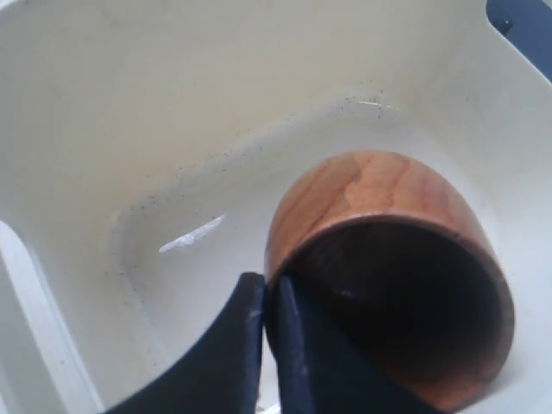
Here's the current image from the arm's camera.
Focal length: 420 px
Compared with the jaws, is the wooden cup at pixel (388, 216) on the left or the right? right
In the wrist camera's image, what's the vertical gap between the wooden cup at pixel (388, 216) and the gripper's pointing direction? In cm, please. 3.2 centimetres up
